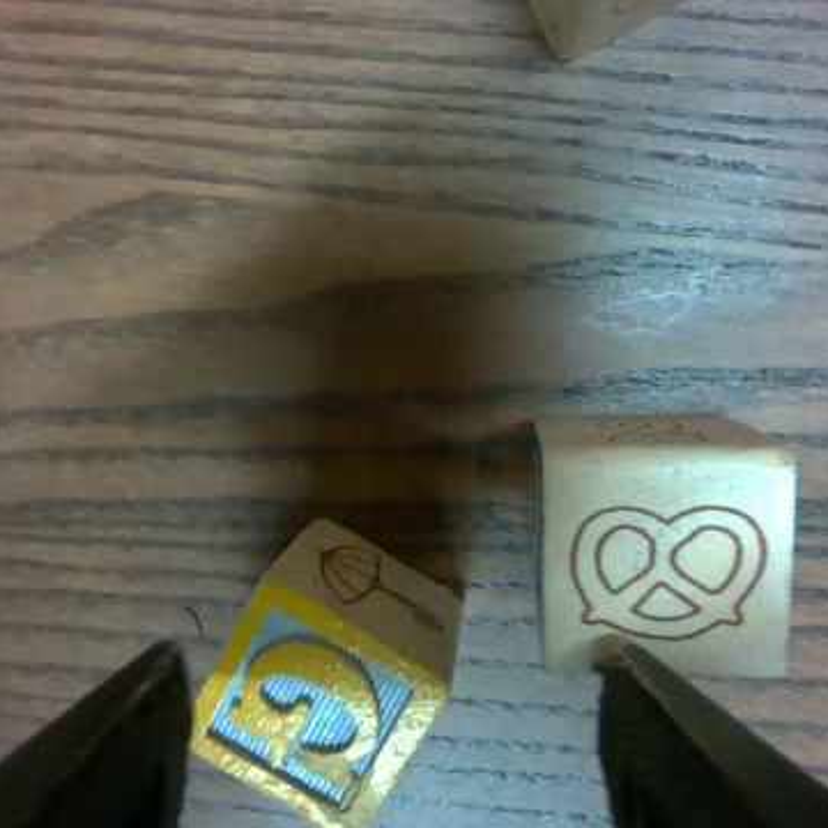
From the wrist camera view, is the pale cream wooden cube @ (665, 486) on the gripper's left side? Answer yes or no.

no

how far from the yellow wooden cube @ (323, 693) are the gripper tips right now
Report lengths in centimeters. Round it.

Close to 1 cm.

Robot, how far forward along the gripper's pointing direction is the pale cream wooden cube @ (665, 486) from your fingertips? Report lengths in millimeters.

6 mm or so.

